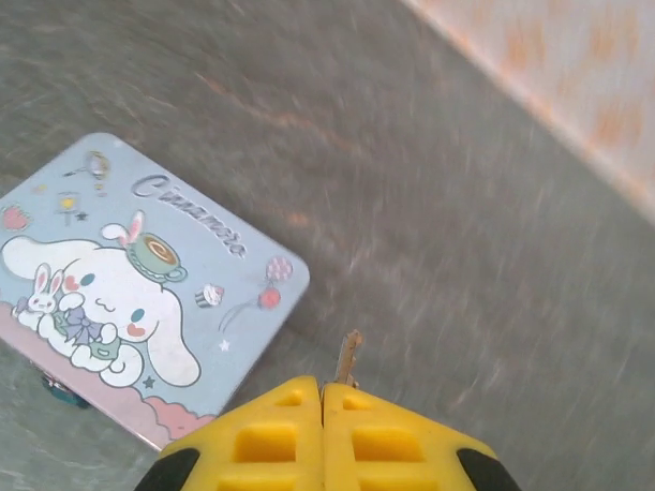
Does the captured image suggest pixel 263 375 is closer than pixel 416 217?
Yes

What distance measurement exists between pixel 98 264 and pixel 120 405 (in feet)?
0.26

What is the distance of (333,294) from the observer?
341 millimetres

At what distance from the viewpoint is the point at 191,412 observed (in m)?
0.21

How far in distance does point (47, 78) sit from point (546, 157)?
1.694ft

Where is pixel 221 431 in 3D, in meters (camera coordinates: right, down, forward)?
(-0.018, 0.031, 0.070)

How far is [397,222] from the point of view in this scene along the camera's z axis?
1.274 feet

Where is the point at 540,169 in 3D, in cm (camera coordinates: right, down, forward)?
(23.9, -8.5, 46.8)

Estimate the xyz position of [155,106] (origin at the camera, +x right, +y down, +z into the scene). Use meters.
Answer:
(-0.158, -0.128, 0.384)

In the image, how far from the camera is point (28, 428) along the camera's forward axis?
25.4 cm

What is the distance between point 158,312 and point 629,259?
1.517ft

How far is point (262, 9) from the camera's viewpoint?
1.579 ft

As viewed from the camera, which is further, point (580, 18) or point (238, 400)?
point (580, 18)

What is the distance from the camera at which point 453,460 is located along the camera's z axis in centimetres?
6.1

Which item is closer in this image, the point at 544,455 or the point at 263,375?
the point at 263,375

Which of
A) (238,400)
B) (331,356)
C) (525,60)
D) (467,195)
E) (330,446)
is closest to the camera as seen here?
(330,446)

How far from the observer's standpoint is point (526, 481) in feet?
1.01

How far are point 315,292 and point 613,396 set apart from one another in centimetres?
27.4

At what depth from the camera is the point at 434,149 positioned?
0.44m

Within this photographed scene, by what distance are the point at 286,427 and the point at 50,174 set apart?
9.90 inches

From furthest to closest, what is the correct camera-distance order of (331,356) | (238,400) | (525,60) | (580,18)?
(525,60) → (580,18) → (331,356) → (238,400)

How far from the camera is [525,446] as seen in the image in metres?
0.32

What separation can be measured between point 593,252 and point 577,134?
167mm
